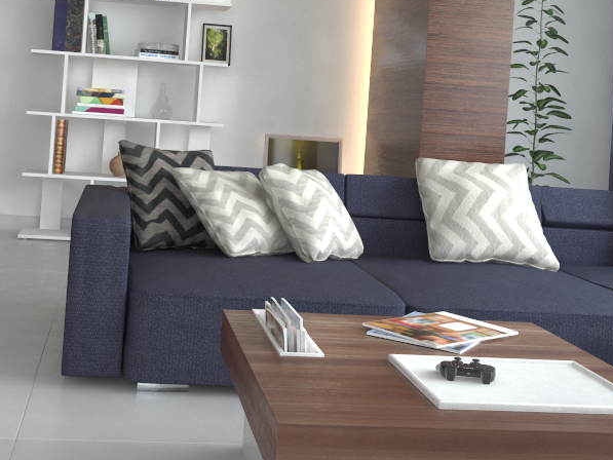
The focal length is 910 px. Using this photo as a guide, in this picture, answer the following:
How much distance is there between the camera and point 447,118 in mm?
4696

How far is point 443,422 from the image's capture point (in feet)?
5.20

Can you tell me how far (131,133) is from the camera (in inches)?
218

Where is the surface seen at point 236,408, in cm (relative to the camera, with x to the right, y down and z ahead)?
(-20, 49, 263)

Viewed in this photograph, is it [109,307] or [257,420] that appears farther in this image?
[109,307]

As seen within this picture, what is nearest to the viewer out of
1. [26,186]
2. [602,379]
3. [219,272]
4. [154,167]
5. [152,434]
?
[602,379]

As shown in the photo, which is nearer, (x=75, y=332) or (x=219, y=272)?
(x=75, y=332)

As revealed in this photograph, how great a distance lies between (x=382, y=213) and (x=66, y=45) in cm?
247

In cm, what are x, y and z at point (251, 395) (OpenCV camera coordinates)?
(-11, 31, 178)

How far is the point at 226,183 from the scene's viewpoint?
3284 mm

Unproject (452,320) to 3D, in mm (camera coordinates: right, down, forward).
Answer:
(353, 217, 2311)

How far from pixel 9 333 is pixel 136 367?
0.77m

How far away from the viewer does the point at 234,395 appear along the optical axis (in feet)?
8.97

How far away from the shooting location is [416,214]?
145 inches

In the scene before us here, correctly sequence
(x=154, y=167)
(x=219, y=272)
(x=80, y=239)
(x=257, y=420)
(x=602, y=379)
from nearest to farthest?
(x=257, y=420)
(x=602, y=379)
(x=80, y=239)
(x=219, y=272)
(x=154, y=167)

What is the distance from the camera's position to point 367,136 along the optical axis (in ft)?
18.6

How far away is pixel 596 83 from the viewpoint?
19.5 feet

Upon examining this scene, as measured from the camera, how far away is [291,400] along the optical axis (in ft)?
5.31

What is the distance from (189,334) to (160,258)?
1.65 ft

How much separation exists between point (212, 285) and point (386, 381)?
103 cm

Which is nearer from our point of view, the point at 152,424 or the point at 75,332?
the point at 152,424

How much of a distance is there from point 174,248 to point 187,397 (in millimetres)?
799

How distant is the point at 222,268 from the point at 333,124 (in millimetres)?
2995
